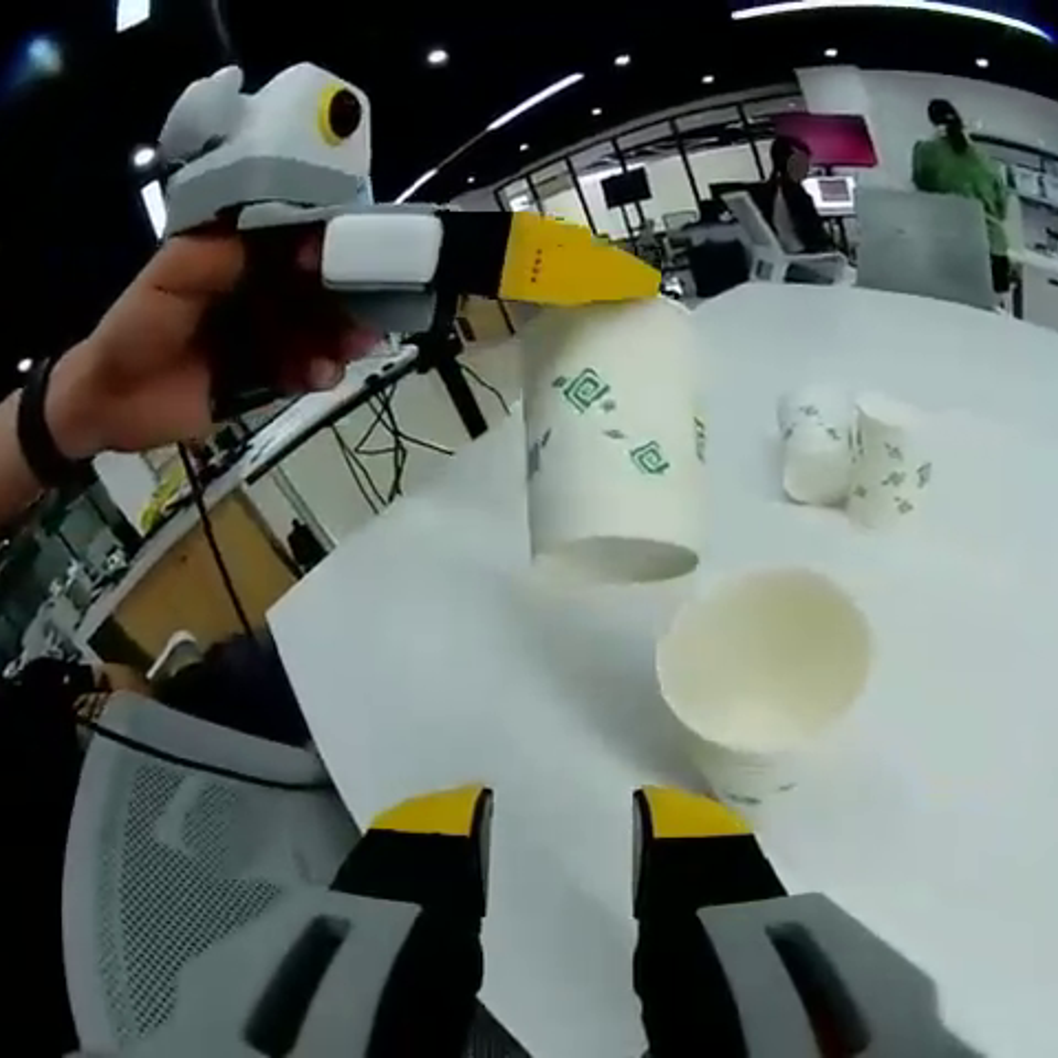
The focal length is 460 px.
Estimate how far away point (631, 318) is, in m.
0.127
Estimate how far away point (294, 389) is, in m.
0.154
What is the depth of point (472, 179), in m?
4.590
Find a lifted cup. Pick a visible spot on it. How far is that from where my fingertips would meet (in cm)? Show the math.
Where the fingertips would meet: at (598, 750), depth ≈ 12.8 cm
Lifted cup: at (616, 468), depth ≈ 12.4 cm
Ahead = object depth − fingertip depth = 12.4 − 12.8 = -0.4 cm
Right of the fingertips ≈ 0.4 cm
Down from the fingertips ≈ -8.1 cm
Straight-line distance = √(ahead² + right² + down²) = √((-0.4)² + 0.4² + (-8.1)²) = 8.1 cm
